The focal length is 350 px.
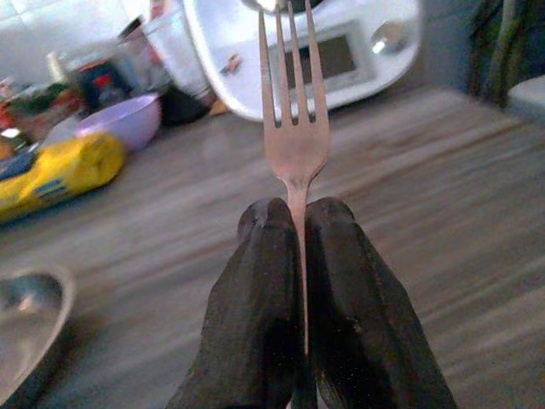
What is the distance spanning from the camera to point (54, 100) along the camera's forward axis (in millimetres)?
573

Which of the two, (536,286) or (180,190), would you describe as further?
(180,190)

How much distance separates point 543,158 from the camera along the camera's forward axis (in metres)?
0.25

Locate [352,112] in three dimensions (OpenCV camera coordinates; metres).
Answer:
(0.100, -0.107, 0.428)

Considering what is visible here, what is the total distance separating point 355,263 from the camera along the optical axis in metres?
0.07

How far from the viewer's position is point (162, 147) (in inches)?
20.79

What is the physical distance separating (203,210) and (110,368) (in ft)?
0.52

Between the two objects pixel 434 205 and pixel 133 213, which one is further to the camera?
pixel 133 213

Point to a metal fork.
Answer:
(293, 141)

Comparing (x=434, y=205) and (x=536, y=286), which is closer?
(x=536, y=286)

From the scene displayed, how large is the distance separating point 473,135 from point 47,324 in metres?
0.36

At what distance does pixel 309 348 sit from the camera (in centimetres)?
7.2

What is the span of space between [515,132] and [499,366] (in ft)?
0.72

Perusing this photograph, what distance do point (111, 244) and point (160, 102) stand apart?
342mm

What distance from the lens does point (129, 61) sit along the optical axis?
2.096 feet

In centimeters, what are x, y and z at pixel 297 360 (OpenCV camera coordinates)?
(0.5, 3.2, 6.8)

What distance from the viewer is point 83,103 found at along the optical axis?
0.62 meters

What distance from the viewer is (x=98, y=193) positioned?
0.44 meters
